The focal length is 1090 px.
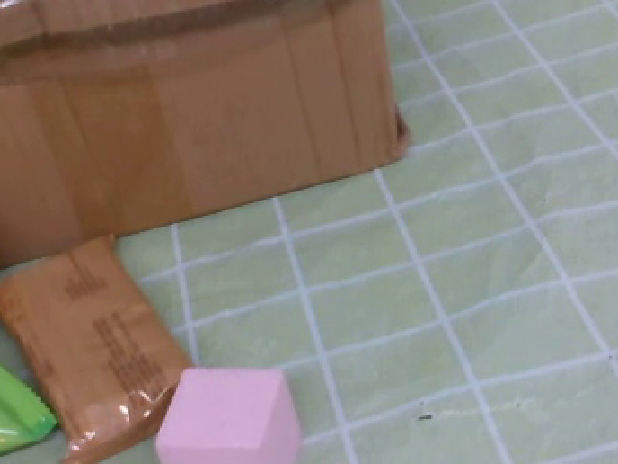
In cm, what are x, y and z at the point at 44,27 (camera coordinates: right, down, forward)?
(-10.4, -7.9, 43.7)

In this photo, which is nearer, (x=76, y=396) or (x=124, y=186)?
(x=76, y=396)

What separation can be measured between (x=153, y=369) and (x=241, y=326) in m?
0.048

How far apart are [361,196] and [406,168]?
28mm

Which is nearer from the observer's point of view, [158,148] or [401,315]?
[401,315]

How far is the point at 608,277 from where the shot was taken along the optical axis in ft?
1.393

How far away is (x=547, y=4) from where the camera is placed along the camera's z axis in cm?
61.1

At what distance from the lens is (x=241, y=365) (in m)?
0.429

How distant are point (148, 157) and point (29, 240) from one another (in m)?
0.071

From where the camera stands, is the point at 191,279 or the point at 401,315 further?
the point at 191,279

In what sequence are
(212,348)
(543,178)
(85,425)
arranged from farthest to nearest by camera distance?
(543,178), (212,348), (85,425)

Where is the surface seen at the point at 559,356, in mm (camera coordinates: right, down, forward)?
(91, 46, 396)

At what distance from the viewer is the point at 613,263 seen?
0.430 m

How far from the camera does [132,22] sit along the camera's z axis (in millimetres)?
443

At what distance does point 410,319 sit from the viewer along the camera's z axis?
1.408ft

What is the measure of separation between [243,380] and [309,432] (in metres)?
0.039

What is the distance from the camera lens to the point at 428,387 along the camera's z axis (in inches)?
15.62

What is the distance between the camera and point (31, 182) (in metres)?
0.488

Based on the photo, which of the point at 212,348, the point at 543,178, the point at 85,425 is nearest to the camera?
the point at 85,425

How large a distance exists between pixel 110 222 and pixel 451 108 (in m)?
0.176

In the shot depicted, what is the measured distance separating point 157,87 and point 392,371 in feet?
0.526

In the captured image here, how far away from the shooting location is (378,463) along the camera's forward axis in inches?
14.69

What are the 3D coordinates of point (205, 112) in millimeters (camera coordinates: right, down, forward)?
(-45, -52, 480)
